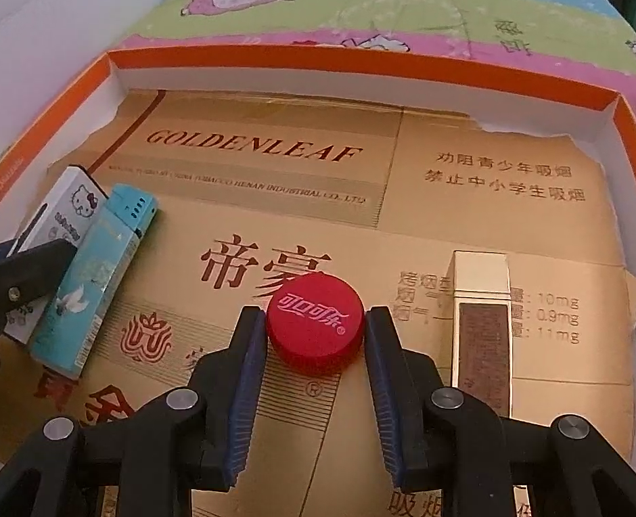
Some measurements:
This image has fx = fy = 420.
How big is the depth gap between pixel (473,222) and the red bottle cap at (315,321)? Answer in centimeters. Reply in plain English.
3.4 cm behind.
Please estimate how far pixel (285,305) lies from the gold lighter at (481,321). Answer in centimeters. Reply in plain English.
About 5.8 cm apart.
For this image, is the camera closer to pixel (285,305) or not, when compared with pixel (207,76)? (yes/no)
yes
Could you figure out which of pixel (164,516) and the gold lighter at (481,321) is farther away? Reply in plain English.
The farther one is the gold lighter at (481,321).
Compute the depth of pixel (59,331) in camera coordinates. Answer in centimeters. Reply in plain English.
I'd estimate 13.0 cm.
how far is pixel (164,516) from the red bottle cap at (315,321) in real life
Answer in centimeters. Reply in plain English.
I'd say 7.6 cm.
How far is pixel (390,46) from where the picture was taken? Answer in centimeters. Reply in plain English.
24.7 cm from the camera.
